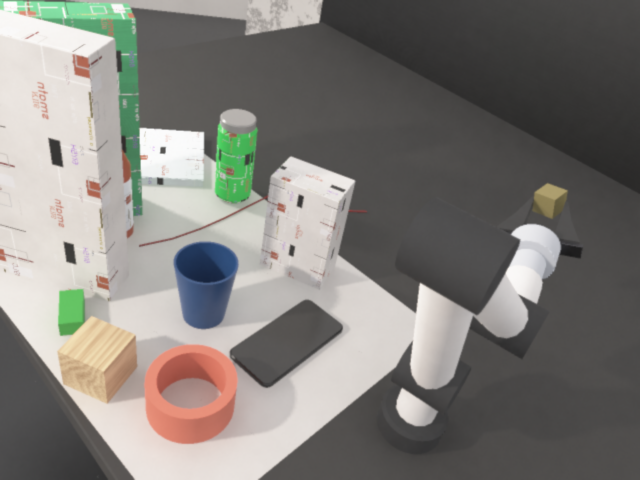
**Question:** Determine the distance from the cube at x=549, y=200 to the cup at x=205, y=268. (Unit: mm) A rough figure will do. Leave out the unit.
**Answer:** 477

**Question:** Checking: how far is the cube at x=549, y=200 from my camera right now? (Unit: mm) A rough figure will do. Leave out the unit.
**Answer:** 815

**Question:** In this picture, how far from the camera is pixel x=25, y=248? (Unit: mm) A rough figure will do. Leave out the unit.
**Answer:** 761

